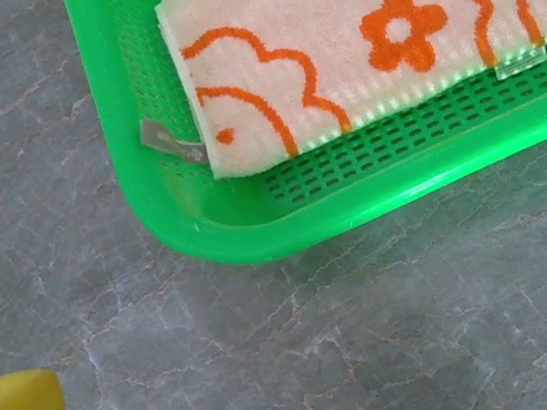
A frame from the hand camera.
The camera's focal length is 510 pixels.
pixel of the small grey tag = <162, 139>
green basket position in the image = <115, 52>
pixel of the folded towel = <387, 26>
